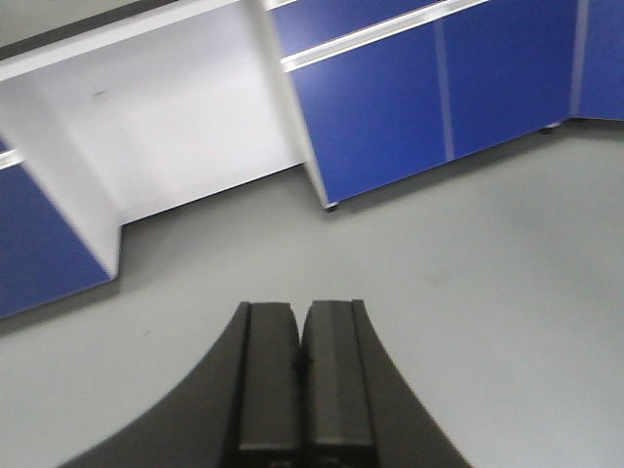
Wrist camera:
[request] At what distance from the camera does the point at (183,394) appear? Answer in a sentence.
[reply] Measured from the camera, the point at (183,394) is 0.09 meters away.
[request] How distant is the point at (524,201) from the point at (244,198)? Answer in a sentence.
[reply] The 3D distance between the point at (244,198) and the point at (524,201) comes to 0.87 meters.
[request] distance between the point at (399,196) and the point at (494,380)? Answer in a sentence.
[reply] A straight line from the point at (399,196) to the point at (494,380) would be 0.64 meters long.
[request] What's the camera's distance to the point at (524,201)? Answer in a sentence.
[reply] Seen from the camera, the point at (524,201) lies at a depth of 1.30 meters.
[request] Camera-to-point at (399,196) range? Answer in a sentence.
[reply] The picture puts the point at (399,196) at a depth of 1.45 meters.
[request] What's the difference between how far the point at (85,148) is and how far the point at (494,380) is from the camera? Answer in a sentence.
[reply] Behind the point at (494,380), at a greater camera distance, sits the point at (85,148), by 0.52 meters.
